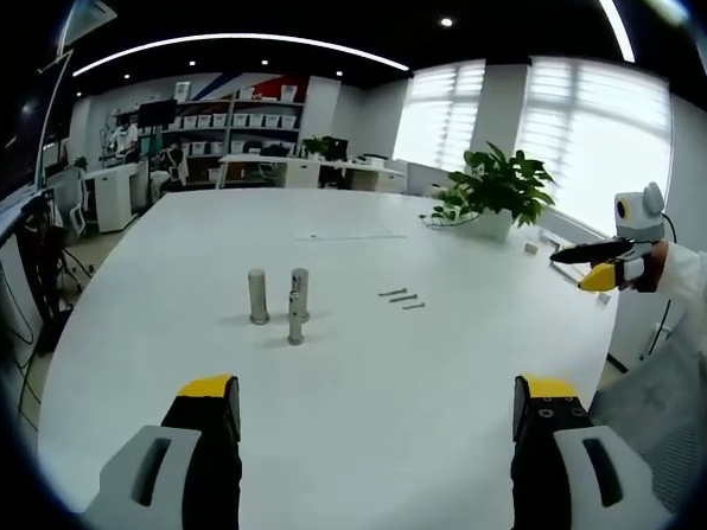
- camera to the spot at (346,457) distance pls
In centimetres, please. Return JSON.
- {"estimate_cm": 15.5}
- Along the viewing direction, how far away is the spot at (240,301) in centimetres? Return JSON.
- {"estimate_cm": 31.2}
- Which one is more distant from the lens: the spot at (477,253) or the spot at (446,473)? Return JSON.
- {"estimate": "spot at (477,253)"}
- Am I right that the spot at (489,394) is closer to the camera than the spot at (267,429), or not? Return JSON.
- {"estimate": false}
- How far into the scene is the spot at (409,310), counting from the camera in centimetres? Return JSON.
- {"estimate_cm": 35.5}
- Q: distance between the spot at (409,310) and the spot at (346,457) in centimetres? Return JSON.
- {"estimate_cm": 23.5}
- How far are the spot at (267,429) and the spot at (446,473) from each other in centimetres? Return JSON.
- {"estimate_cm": 15.2}
